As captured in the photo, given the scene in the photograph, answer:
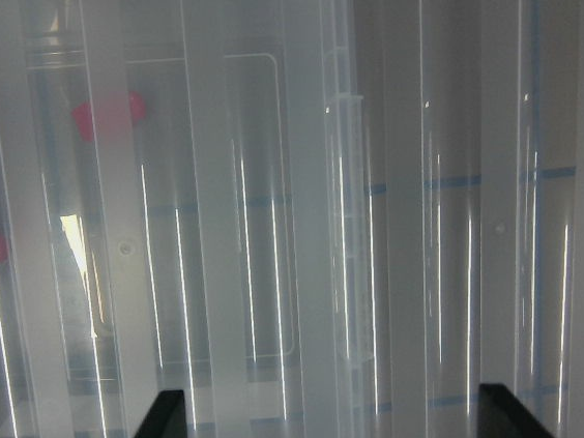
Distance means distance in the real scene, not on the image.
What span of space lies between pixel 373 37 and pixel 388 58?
0.083ft

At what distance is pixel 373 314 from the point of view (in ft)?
1.689

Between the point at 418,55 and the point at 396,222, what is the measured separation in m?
0.168

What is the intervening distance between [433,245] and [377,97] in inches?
6.46

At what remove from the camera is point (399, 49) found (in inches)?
18.83

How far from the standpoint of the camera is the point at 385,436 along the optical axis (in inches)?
20.99

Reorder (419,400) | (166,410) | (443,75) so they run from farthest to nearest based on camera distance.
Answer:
(419,400), (443,75), (166,410)

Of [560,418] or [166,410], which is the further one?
[560,418]

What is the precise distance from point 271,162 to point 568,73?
0.315 metres

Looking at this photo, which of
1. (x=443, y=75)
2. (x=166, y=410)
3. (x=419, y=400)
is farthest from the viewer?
(x=419, y=400)

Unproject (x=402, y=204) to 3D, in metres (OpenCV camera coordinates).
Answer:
(0.114, -0.015, 0.499)

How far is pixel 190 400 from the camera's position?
40.1 cm

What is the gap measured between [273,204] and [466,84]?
228 millimetres

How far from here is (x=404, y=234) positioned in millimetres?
504

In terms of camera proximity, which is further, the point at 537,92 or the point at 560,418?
the point at 560,418

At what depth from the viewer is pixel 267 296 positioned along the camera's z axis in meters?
0.483

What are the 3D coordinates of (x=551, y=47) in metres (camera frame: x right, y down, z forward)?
(0.261, -0.173, 0.483)

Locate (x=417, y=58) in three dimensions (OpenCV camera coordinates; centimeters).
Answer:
(12.5, -16.0, 48.0)

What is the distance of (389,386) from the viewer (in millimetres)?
526

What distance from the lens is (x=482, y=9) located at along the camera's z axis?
47.6 centimetres

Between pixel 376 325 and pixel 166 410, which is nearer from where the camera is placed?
pixel 166 410

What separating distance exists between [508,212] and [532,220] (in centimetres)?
2.7

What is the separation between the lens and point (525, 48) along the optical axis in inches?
18.99
